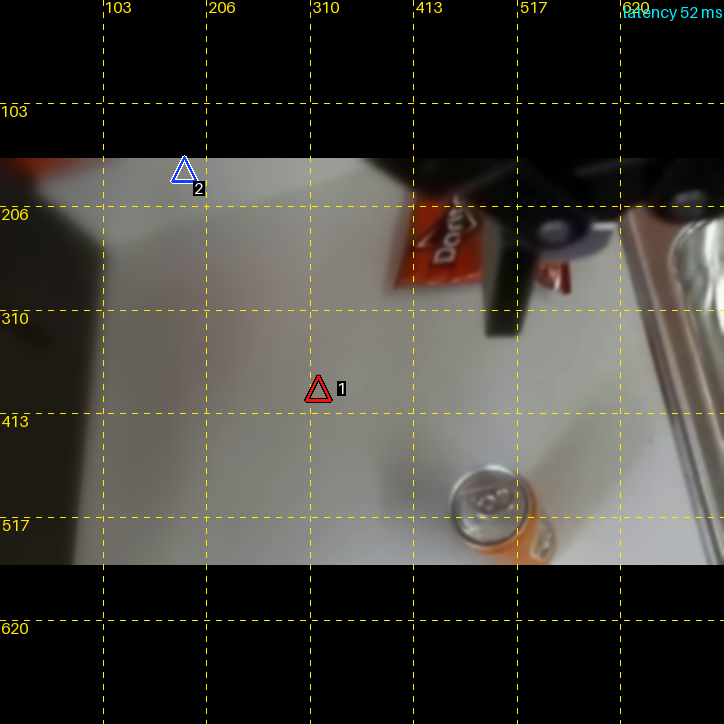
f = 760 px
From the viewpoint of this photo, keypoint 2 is 0.771 metres away.
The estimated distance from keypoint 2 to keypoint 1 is 0.270 metres.
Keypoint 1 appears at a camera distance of 0.668 metres.
